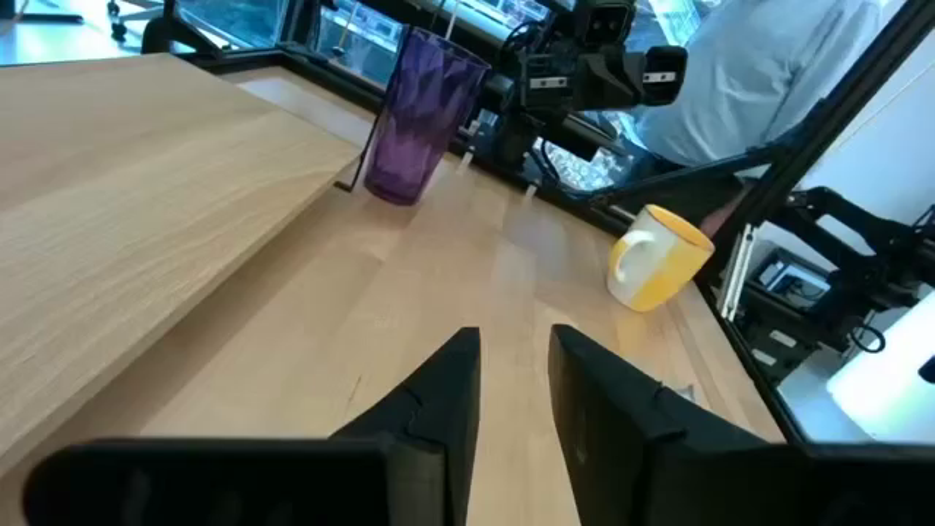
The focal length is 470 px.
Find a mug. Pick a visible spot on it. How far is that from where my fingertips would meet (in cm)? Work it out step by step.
Where the fingertips would meet: at (515, 350), depth ≈ 11.0 cm
Mug: at (661, 254), depth ≈ 49.7 cm
Ahead = object depth − fingertip depth = 49.7 − 11.0 = 38.7 cm
Right of the fingertips ≈ 18.9 cm
Down from the fingertips ≈ -3.3 cm
Total distance = √(ahead² + right² + down²) = √(38.7² + 18.9² + (-3.3)²) = 43.2 cm
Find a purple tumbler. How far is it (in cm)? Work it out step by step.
Location: (433, 89)
Edge pixels: (388, 199), (451, 43)
Span in pixels = √((451 − 388)² + (199 − 43)²) = 168 px
Physical span ≈ 15.9 cm
Depth = focal length × physical span ÷ span in pixels = 470 × 15.9 ÷ 168 = 44.5 cm
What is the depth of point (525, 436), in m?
0.305
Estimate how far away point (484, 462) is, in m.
0.273
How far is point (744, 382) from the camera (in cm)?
53.1
